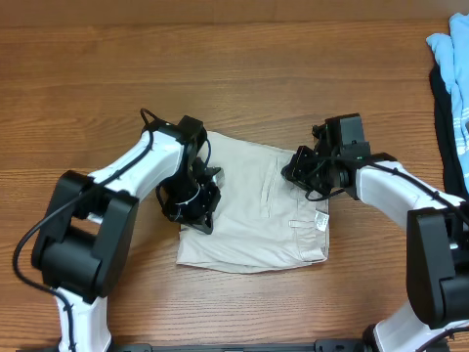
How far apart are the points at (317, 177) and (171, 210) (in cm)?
27.2
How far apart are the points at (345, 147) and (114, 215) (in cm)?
41.9
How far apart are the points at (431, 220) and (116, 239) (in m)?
0.338
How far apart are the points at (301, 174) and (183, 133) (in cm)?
27.1
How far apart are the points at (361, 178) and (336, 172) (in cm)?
5.7
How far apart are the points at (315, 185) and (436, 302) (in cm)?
39.4
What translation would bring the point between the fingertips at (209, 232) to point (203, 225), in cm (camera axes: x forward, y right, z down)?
-5.3, -1.1, -1.9
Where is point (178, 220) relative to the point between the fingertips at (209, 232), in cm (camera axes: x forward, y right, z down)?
-6.2, -5.7, -2.9
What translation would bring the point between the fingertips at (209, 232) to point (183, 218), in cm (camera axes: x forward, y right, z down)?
-7.2, -4.7, -3.4
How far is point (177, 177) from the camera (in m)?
0.747
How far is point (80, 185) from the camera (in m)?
0.495
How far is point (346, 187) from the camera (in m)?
0.698
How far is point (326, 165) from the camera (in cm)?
79.5
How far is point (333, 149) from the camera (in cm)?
76.5
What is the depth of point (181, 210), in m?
0.801
